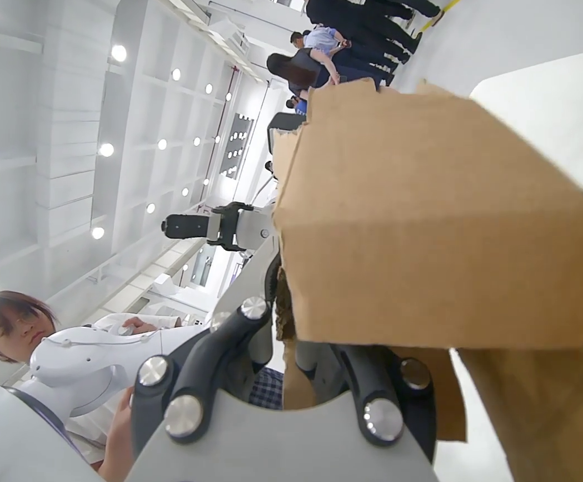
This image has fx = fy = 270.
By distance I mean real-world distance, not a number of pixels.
The straight-line distance between the spot at (115, 192) and the spot at (230, 83) is 12.5 ft.
Looking through the camera, the spot at (115, 192) is about 14.1 ft away.
Between the spot at (123, 198) and the spot at (230, 83), the one lying at greater depth is the spot at (230, 83).
A string stretched from the spot at (576, 123) to the spot at (141, 202) would measure 19.0 ft.
The camera sees the spot at (576, 123) at a depth of 0.8 ft.
Going straight from the spot at (356, 300) to the spot at (123, 198) covers 18.0 ft.
The spot at (235, 212) is farther from the camera than the spot at (356, 300) by 0.6 ft.
